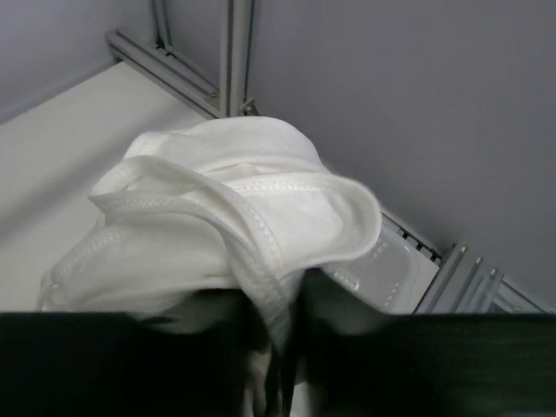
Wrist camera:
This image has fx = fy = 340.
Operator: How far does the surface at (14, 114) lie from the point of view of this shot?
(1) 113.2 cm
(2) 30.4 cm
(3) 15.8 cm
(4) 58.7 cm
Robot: 4
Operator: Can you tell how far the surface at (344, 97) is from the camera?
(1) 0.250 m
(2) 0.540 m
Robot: 2
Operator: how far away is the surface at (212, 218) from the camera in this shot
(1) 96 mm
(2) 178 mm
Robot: 1
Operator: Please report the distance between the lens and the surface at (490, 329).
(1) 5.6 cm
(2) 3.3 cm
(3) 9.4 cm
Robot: 2
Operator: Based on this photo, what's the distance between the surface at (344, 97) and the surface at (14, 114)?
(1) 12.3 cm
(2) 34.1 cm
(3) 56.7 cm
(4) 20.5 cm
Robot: 3
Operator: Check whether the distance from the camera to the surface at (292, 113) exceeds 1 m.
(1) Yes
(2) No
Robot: 2
